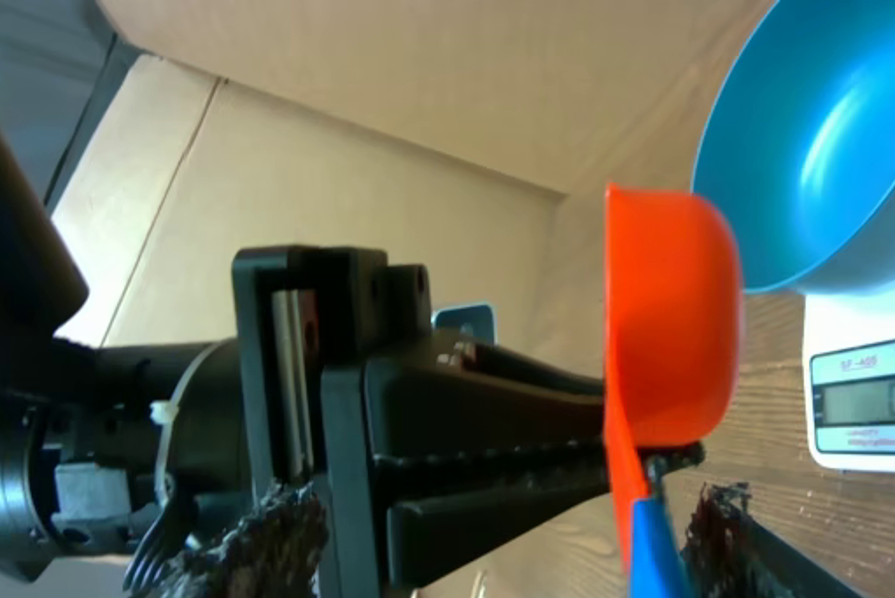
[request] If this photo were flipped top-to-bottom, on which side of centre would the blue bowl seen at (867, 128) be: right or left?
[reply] right
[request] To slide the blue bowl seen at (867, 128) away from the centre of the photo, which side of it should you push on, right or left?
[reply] left
